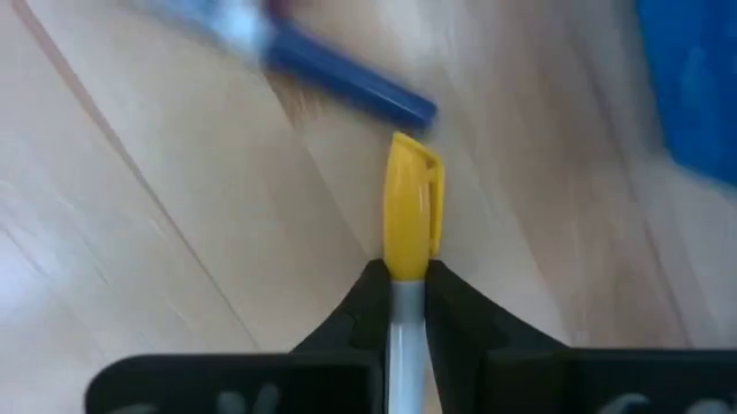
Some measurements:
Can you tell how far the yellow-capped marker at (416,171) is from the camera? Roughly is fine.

Approx. 95 mm.

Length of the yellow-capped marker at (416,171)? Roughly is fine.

Approx. 36 mm.

